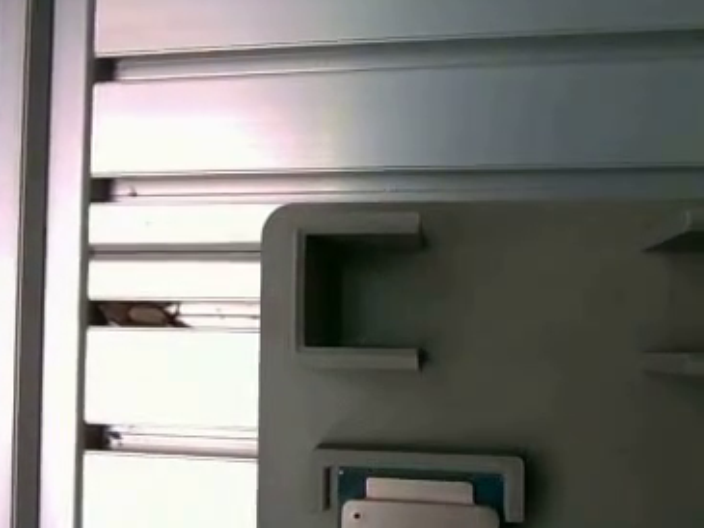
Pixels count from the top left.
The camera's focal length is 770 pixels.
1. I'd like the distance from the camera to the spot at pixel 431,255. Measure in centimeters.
21.3
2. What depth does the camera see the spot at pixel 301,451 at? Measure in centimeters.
20.9
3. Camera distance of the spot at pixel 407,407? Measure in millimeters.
208
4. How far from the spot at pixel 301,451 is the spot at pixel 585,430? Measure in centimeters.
7.5
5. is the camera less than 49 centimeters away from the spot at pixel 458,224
Yes.
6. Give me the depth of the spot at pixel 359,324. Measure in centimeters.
21.3
